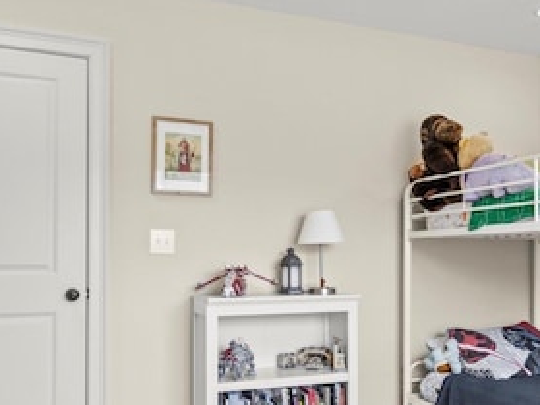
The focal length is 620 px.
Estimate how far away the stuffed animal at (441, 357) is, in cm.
332.2
